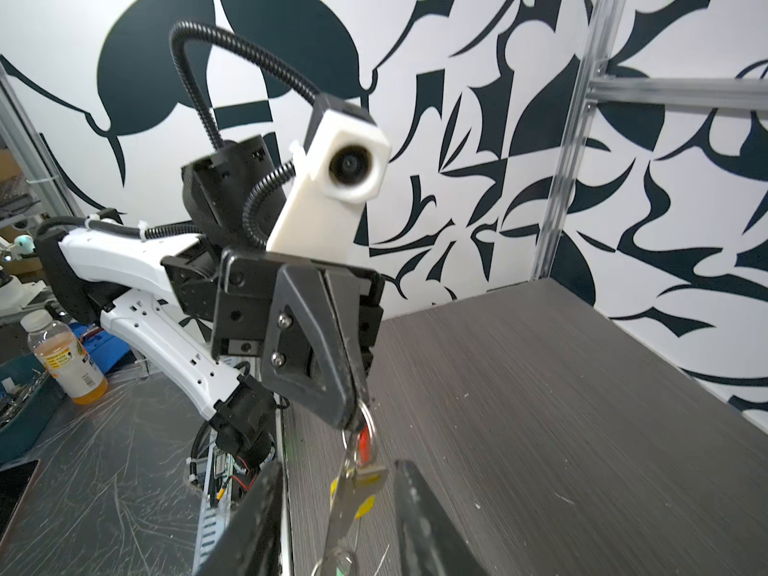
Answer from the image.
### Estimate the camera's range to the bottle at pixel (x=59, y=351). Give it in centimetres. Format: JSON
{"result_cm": 60.4}

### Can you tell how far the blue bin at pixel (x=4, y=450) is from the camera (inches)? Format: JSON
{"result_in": 22.0}

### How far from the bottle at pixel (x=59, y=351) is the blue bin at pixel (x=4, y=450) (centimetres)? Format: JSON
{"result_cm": 17.1}

